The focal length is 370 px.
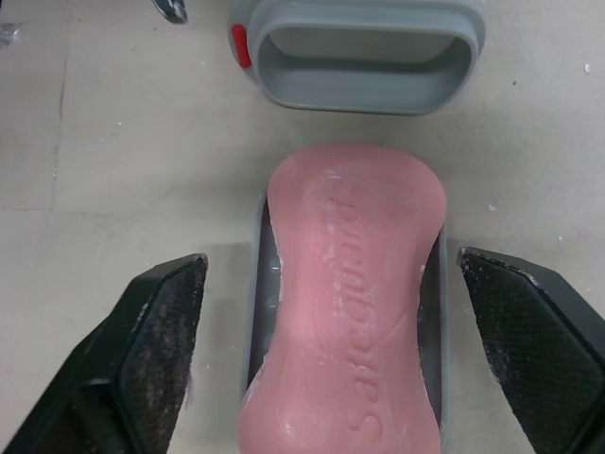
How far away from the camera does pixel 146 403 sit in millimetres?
63

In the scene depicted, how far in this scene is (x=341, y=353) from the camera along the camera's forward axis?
85mm

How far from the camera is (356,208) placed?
9.4 cm

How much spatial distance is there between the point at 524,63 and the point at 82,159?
17.9cm

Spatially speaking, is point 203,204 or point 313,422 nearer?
point 313,422

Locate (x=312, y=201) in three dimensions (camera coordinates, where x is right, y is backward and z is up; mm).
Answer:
(1, -95, 7)

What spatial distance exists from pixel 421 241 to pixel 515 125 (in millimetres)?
81

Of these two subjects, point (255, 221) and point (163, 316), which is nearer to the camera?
point (163, 316)

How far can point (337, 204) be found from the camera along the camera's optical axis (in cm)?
9.4

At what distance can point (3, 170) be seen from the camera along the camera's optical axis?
0.471 feet

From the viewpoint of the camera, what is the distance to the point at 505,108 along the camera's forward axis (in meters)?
0.144

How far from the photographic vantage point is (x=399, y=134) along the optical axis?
0.140m

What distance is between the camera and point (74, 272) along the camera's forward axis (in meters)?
0.132

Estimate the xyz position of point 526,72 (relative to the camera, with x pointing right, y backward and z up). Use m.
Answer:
(0.087, -0.148, 0.062)

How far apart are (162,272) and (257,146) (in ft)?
0.248

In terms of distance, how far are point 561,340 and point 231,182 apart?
0.109 meters

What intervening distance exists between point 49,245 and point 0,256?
18mm

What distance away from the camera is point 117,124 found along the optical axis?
0.481 feet

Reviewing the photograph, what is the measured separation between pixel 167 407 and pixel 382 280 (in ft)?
0.175

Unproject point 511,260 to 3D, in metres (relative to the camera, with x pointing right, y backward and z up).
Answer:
(0.045, -0.082, -0.007)

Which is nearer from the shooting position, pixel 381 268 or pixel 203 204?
pixel 381 268
